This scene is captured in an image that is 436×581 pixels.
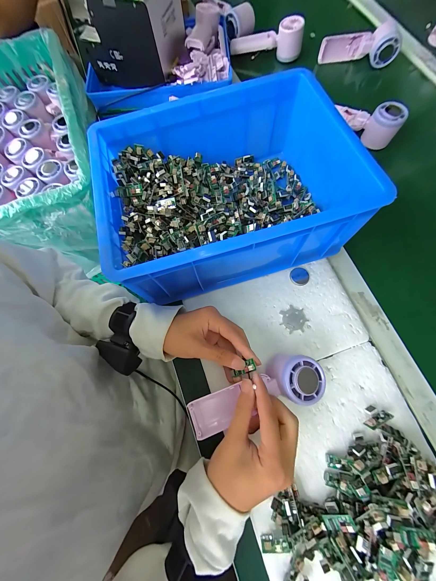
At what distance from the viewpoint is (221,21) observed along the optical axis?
48.6cm

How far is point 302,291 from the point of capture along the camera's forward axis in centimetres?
33.7

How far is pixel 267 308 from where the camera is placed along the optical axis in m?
0.334

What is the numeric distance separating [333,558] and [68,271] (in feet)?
1.665

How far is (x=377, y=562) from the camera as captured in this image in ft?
0.740

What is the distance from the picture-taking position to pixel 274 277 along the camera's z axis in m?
0.348

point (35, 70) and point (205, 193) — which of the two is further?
point (35, 70)

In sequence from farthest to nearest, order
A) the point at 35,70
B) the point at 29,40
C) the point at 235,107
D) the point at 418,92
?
the point at 418,92, the point at 35,70, the point at 29,40, the point at 235,107

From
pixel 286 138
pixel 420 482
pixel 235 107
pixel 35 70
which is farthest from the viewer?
pixel 35 70

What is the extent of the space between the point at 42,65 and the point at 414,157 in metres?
1.045

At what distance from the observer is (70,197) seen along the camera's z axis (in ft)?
1.166

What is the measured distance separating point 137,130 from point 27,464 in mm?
402

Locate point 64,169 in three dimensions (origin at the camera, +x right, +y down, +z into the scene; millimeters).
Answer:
(-315, -248, 432)

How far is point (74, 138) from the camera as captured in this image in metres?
0.377

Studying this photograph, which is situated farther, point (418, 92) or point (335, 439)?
point (418, 92)

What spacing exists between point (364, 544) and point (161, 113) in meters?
0.588

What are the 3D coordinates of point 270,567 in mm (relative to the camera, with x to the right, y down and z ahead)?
(62, 327, 249)

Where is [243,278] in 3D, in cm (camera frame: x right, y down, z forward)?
(4.2, -2.0, 34.2)

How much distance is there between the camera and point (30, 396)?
6.97 inches

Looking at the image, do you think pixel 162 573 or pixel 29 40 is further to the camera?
pixel 29 40

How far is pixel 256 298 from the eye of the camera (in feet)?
1.113

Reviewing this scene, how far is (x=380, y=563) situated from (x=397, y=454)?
0.347 feet

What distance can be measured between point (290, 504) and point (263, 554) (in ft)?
0.210
